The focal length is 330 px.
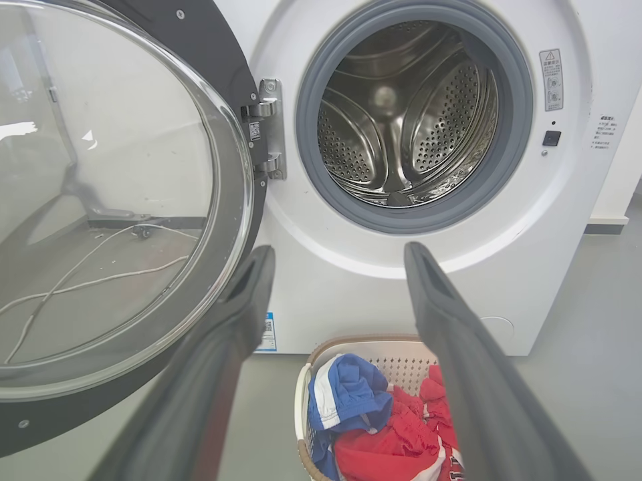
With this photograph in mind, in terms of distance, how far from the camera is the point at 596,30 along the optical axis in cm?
35.9

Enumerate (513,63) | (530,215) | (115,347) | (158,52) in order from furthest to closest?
1. (530,215)
2. (513,63)
3. (115,347)
4. (158,52)

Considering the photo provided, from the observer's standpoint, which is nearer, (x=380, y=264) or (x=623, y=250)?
(x=380, y=264)

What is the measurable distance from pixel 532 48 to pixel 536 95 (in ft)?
0.205

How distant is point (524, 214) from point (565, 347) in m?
0.418

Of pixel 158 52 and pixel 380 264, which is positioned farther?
pixel 380 264

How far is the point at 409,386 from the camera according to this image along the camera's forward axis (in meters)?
0.602

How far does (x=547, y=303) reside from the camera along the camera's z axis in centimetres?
57.9

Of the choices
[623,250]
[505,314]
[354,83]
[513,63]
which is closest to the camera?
[513,63]

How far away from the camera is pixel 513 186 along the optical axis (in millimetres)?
491

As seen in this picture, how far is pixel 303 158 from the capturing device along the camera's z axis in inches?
19.68

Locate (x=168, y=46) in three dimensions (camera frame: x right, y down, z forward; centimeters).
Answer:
(-14.0, -17.8, 30.5)

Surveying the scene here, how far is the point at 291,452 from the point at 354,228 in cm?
38.3

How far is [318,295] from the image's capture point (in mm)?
605

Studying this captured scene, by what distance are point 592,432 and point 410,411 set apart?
0.369 metres

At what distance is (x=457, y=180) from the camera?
53.0 cm

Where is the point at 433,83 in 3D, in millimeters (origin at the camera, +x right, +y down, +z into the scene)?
(269, -383, 762)

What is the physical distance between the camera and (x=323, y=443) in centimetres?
48.1

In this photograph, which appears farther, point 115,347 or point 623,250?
point 623,250

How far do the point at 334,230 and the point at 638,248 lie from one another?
119.9 cm

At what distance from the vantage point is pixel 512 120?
44.3 cm

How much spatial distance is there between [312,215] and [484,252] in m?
0.299

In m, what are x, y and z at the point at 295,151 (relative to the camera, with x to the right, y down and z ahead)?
(-0.039, -0.134, 0.495)
